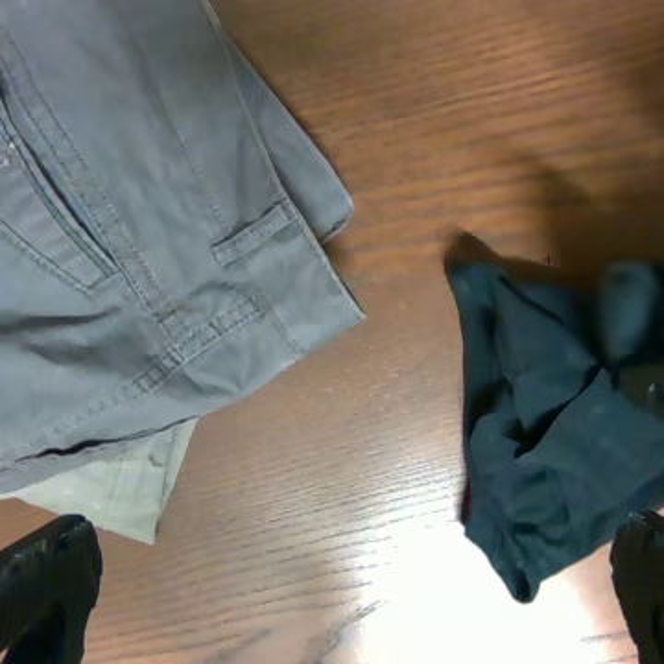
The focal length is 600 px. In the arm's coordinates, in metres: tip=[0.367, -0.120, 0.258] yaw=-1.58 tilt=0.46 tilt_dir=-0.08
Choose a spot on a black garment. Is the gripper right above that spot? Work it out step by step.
Black garment: at (578, 462)
Spot straight below the gripper: (340, 391)
Error right in the image ≈ 0.134 m
Error up in the image ≈ -0.037 m
Image right, in the arm's axes = (cos(yaw), sin(yaw)) = (cos(-1.58), sin(-1.58)) = (-0.009, -1.000)
Image up, in the arm's axes = (-sin(yaw), cos(yaw)) = (1.000, -0.009)
Move = error right × image right + error up × image up = 0.134 × (-0.009, -1.000) + (-0.037) × (1.000, -0.009) = (-0.038, -0.134) m
Goal = tip + move = (0.367, -0.120) + (-0.038, -0.134) = (0.329, -0.254) m
Length of the move = √((-0.038)² + (-0.134)²) = 0.139 m
Lined up (within 0.02 m)? 0.139 ≥ 0.02, so no
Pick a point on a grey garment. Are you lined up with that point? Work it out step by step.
Grey garment: at (56, 196)
Spot straight below the gripper: (340, 391)
Error right in the image ≈ -0.124 m
Error up in the image ≈ 0.092 m
Image right, in the arm's axes = (cos(yaw), sin(yaw)) = (cos(-1.58), sin(-1.58)) = (-0.009, -1.000)
Image up, in the arm's axes = (-sin(yaw), cos(yaw)) = (1.000, -0.009)
Move = error right × image right + error up × image up = -0.124 × (-0.009, -1.000) + 0.092 × (1.000, -0.009) = (0.093, 0.123) m
Goal = tip + move = (0.367, -0.120) + (0.093, 0.123) = (0.460, 0.003) m
Length of the move = √(0.093² + 0.123²) = 0.154 m
Lined up (within 0.02 m)? 0.154 ≥ 0.02, so no
